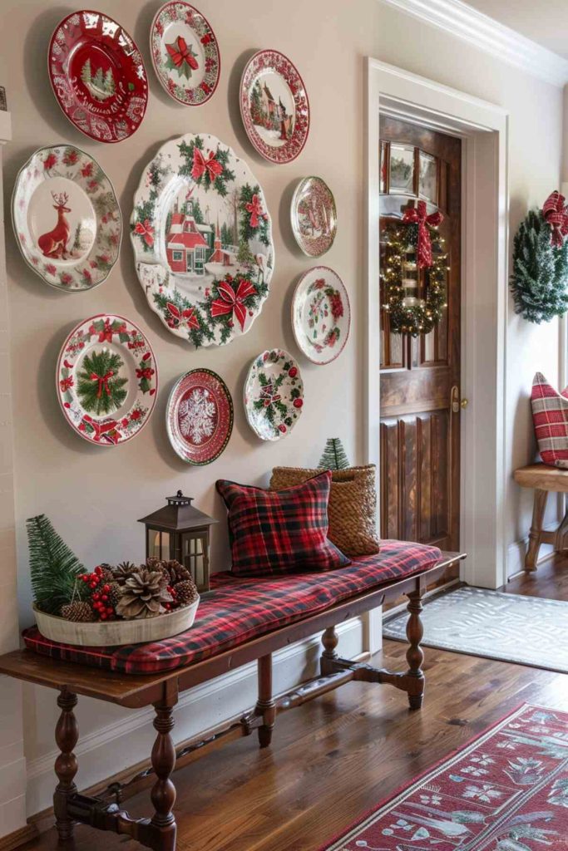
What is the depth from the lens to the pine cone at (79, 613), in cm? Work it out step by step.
Edges: (61, 612), (93, 612)
Real size across the line of sight: about 7.4 cm
Size in the image = 93 - 61 = 32 px
Focal length: about 950 px
Depth = focal length * real size / size in the image = 950 * 7.4 / 32 = 219.7 cm
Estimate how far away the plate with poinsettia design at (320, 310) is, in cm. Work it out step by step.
Edges: (320, 266), (320, 365)
Real size across the line of sight: about 36.3 cm
Size in the image = 365 - 266 = 99 px
Depth = focal length * real size / size in the image = 950 * 36.3 / 99 = 348.3 cm
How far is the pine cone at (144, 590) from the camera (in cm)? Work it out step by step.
Edges: (118, 599), (173, 599)
Real size across the line of sight: about 12.7 cm
Size in the image = 173 - 118 = 55 px
Depth = focal length * real size / size in the image = 950 * 12.7 / 55 = 219.4 cm
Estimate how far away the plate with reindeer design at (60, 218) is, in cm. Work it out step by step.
Edges: (68, 144), (69, 292)
Real size across the line of sight: about 38.7 cm
Size in the image = sqrt((69 - 68)^2 + (292 - 144)^2) = 148 px
Depth = focal length * real size / size in the image = 950 * 38.7 / 148 = 248.4 cm
